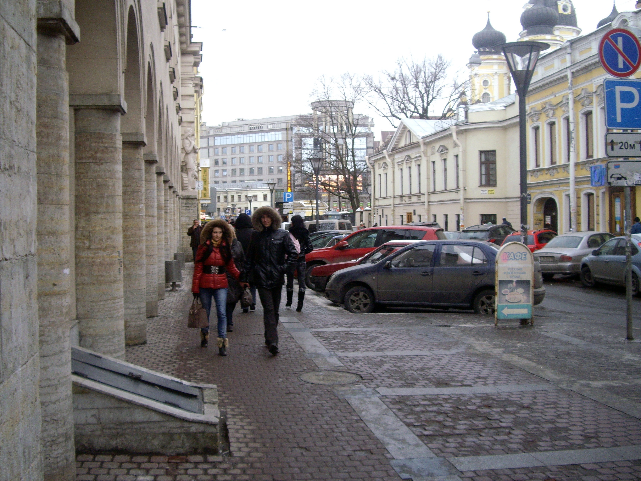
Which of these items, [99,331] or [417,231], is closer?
[99,331]

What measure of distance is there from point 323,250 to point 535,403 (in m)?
12.9

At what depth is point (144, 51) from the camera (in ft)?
37.1

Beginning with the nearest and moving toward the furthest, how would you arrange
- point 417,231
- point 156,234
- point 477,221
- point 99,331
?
1. point 99,331
2. point 156,234
3. point 417,231
4. point 477,221

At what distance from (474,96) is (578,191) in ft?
118

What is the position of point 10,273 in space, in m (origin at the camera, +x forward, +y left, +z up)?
(2.86, 1.35, -0.14)

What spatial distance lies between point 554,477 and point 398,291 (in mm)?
8370

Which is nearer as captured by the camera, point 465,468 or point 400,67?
point 465,468

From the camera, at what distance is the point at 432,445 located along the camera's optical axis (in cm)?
521

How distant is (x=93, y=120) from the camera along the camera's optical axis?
770 centimetres

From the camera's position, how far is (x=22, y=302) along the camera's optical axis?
301 cm

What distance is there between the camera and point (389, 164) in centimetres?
6432

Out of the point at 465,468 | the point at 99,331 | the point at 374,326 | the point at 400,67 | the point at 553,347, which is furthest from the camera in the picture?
the point at 400,67

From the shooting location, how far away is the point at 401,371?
25.4 ft

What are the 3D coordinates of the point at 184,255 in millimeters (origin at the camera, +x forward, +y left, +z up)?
(29316, 6045, -655)

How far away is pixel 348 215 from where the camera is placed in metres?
62.7

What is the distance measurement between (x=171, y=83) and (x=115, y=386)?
1913 centimetres

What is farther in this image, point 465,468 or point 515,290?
point 515,290

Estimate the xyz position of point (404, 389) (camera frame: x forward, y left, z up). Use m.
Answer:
(6.92, -0.87, -1.55)

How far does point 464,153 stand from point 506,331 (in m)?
37.9

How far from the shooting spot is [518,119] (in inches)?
1689

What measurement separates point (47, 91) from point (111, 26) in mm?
3120

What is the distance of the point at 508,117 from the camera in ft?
148
